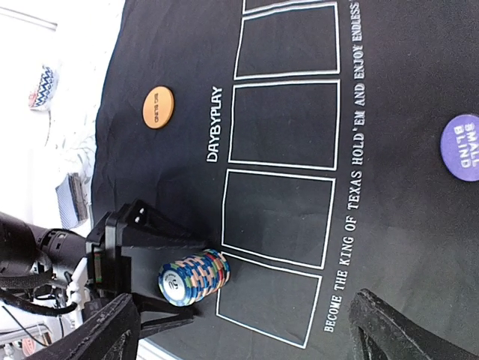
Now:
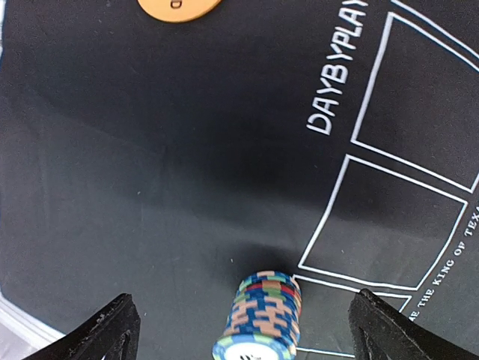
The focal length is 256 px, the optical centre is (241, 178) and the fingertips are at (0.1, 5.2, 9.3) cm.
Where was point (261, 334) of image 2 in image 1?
[174, 264]
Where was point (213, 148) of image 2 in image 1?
[173, 182]
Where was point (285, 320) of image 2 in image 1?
[193, 264]
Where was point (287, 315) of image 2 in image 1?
[197, 263]
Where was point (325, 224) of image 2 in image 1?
[225, 215]
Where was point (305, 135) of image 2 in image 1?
[206, 166]
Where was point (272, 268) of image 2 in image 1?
[210, 247]
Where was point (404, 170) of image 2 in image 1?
[259, 168]
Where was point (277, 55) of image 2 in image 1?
[192, 132]
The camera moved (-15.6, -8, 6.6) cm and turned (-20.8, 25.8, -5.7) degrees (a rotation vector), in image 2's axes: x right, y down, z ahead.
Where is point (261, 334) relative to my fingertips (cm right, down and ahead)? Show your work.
In image 1: (174, 264)
Lens distortion: noticeable, but triangulation still works here
Corrected for the turn = (174, 264) rotated by (20.8, -25.8, 5.7) degrees = (25, 161)
Shift in x = 25 − 261 = -236 px
Pixels from centre = 25 − 241 = -216 px
Depth = (focal length × move right − pixels from centre × move ahead) / shift = (256 × (-15.6) − (-216) × 6.6) / (-236) = (-3993.6 − (-1425.6)) / (-236) = -2568 / (-236) = 10.9 cm
Right of the camera ≈ 1.0 cm
Down from the camera ≈ 7.6 cm
From the fingertips = (right, down, depth) − fingertips = (1.0, 7.6, 10.9) − (0.1, 5.2, 9.3) = (0.9, 2.4, 1.6) cm
Between the fingers? no
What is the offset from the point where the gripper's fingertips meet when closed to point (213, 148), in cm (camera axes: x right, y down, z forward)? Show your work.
In image 1: (173, 182)
Lens distortion: small
Corrected for the turn = (173, 182) rotated by (20.8, -25.8, 5.7) degrees = (12, 53)
Shift in x = 12 − 213 = -201 px
Pixels from centre = 12 − 241 = -229 px
Depth = (focal length × move right − pixels from centre × move ahead) / shift = (256 × (-15.6) − (-229) × 6.6) / (-201) = (-3993.6 − (-1511.4)) / (-201) = -2482.2 / (-201) = 12.3 cm
Right of the camera = (x − centre x) × depth / focal length = (213 − 241) × 12.3 / 256 = -1.3 cm
Down from the camera = (y − centre y) × depth / focal length = (148 − 178) × 12.3 / 256 = -1.4 cm
From the fingertips = (right, down, depth) − fingertips = (-1.3, -1.4, 12.3) − (0.1, 5.2, 9.3) = (-1.4, -6.6, 3.0) cm
Between the fingers? no
